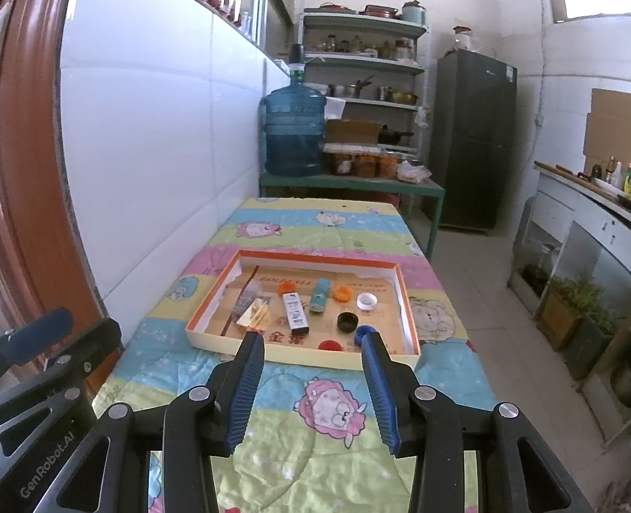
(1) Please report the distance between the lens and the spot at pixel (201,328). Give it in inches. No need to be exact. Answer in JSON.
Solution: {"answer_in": 15}
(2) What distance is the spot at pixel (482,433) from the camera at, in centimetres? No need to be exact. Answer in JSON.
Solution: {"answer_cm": 6}
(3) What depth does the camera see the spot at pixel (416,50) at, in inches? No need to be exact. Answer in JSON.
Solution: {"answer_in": 74}
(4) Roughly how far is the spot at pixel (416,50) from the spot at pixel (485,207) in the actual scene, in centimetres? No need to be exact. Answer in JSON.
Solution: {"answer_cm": 150}
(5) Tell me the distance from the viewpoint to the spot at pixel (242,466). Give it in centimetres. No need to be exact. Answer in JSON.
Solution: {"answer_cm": 21}
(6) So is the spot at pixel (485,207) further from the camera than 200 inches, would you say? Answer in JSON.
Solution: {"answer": false}
